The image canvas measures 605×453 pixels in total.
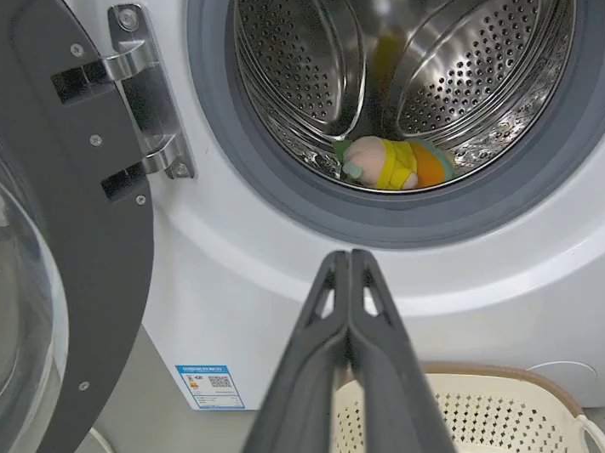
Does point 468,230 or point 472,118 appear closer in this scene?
point 468,230

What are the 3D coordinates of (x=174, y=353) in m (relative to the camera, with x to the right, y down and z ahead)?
(-0.159, 0.160, 0.539)

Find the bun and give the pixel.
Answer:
(430, 167)

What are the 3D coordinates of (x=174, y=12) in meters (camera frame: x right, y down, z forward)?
(-0.093, -0.157, 0.319)

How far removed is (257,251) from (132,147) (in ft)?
0.54

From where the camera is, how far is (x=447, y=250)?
408mm

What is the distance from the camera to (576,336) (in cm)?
43.1

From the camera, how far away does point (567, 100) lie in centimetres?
32.7

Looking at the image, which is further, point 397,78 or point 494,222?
point 397,78

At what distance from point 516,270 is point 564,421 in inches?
7.32

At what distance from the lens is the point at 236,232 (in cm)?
43.2

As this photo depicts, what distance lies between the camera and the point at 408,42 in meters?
0.66

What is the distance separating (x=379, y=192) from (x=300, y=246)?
119mm

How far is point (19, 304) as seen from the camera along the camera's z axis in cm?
29.3

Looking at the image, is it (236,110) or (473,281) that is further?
(473,281)

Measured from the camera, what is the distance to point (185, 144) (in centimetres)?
37.4

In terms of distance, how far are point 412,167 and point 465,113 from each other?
0.22 metres

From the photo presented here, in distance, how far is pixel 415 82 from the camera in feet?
2.27
